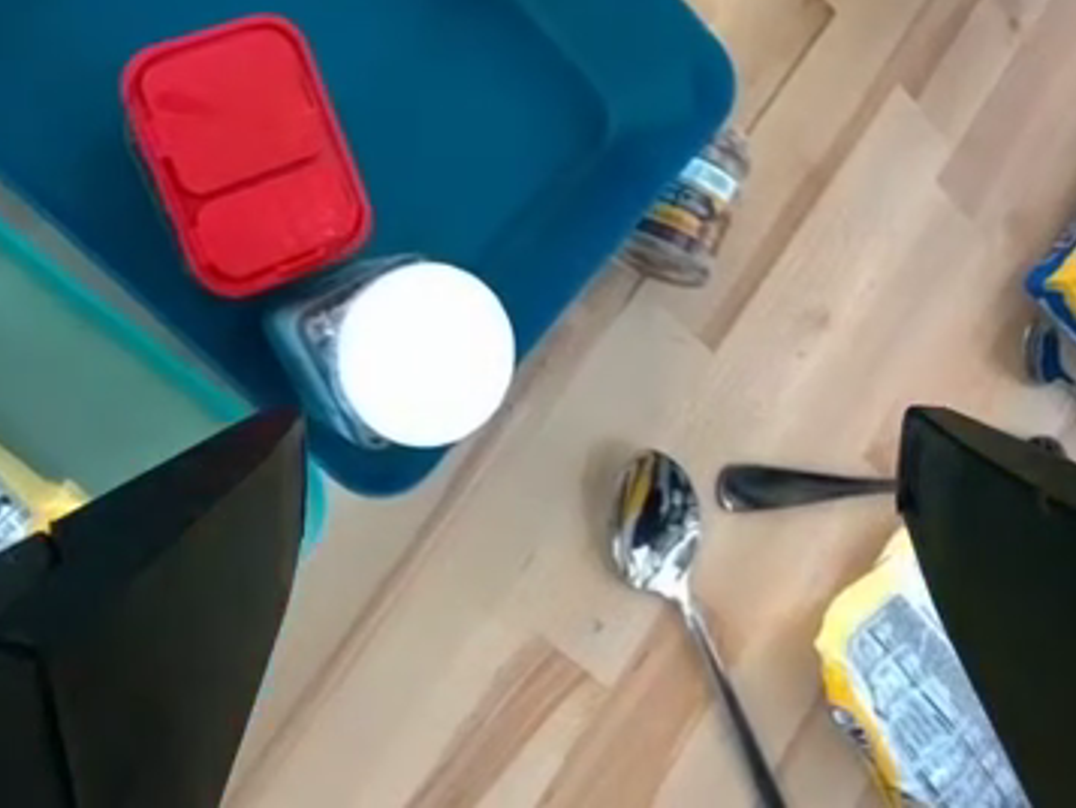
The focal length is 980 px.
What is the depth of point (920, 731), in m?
0.384
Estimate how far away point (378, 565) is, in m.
0.342
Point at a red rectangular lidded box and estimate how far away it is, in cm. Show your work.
Position in the image: (245, 152)
Edge pixels: (196, 31), (295, 277)
Size in the image = sqrt((295 - 196)**2 + (277 - 31)**2) = 265 px
Physical size ~ 6.6 cm
Depth = focal length * physical size / size in the image = 980 * 6.6 / 265 = 24.4 cm
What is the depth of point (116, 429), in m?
0.310
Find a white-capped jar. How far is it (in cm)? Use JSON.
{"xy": [420, 354], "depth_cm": 23.6}
